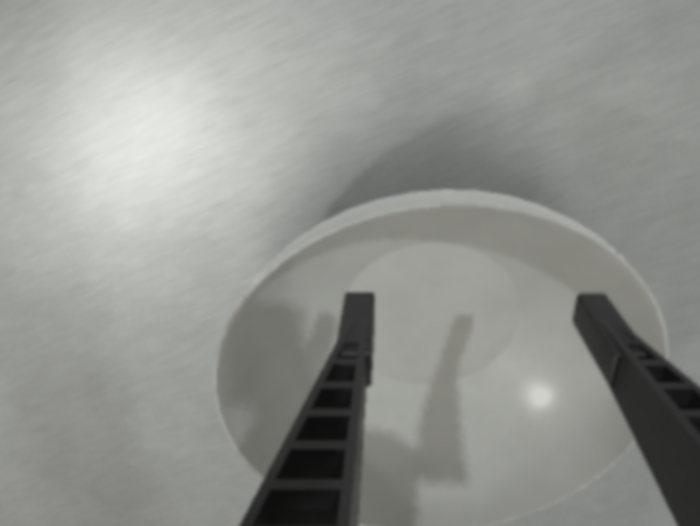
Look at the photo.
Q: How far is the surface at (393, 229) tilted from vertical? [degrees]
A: ~57 deg
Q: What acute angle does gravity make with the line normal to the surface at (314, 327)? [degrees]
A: ~31 deg
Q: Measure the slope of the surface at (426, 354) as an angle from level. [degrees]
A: ~0 deg
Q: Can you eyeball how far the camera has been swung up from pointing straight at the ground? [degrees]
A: ~33 deg
